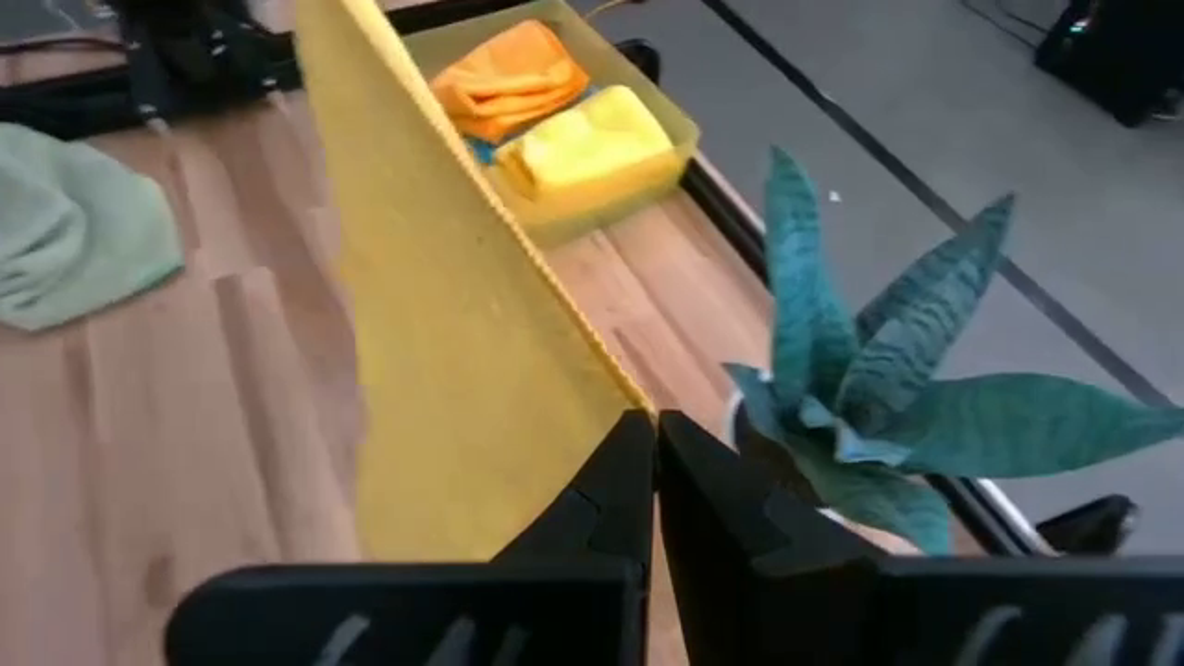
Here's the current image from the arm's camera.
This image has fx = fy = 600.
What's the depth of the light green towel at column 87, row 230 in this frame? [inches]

18.4 in

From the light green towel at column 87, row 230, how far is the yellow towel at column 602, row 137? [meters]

0.417 m

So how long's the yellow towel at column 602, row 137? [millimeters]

141 mm

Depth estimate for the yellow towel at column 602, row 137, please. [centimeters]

51.5 cm

